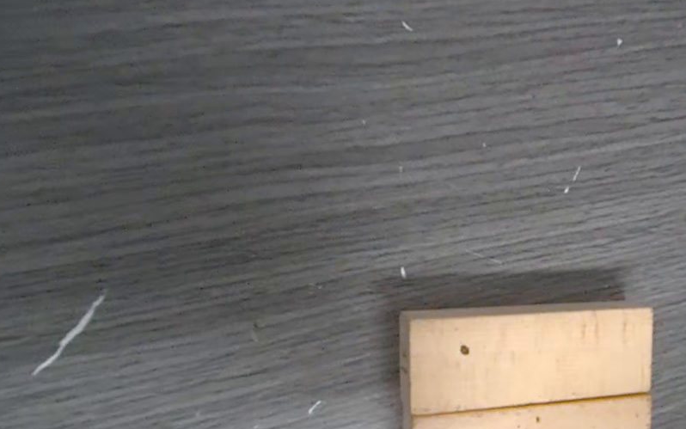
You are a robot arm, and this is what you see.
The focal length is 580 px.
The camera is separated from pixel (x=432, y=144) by 16.7 cm.
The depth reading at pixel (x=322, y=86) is 16.5 cm.
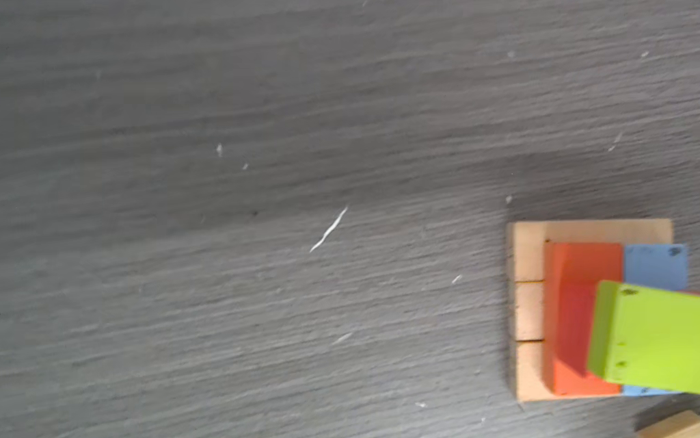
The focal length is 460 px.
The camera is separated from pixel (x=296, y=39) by 21.8 cm.
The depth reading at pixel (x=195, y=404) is 21.4 cm.
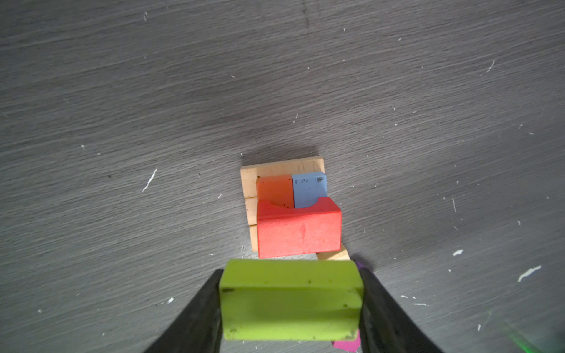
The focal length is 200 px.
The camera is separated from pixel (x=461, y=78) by 19.6 cm.
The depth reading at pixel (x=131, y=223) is 18.2 cm.
